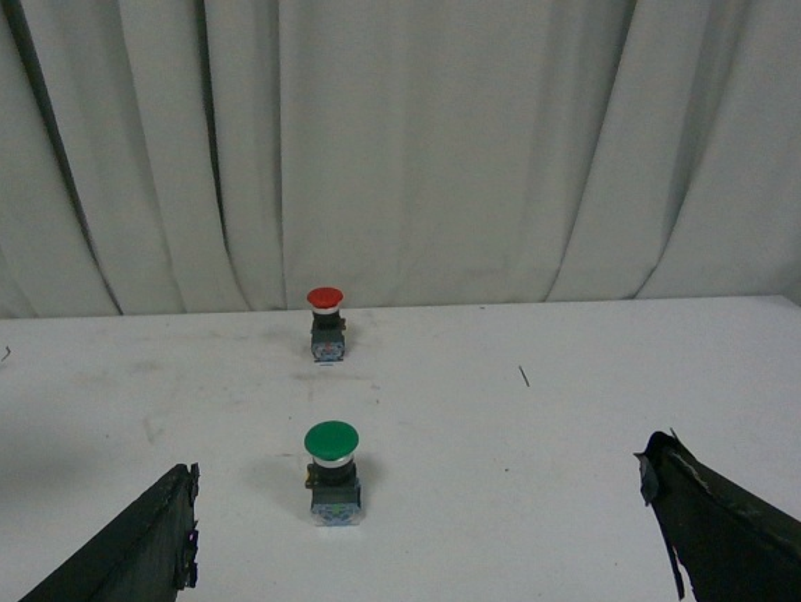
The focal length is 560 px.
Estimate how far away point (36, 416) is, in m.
0.55
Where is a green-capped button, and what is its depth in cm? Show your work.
Pixel: (331, 440)
Endpoints: (304, 440), (357, 440)
Span in pixels = 357 - 304 = 53 px
Physical span ≈ 3.7 cm
Depth = focal length · physical span / span in pixels = 560 · 3.7 / 53 = 39.1 cm
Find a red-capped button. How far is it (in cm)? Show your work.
Pixel: (328, 296)
Endpoints: (307, 298), (342, 298)
Span in pixels = 342 - 307 = 35 px
Physical span ≈ 3.6 cm
Depth = focal length · physical span / span in pixels = 560 · 3.6 / 35 = 57.6 cm
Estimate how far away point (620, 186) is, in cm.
60.7
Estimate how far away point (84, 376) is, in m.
0.60
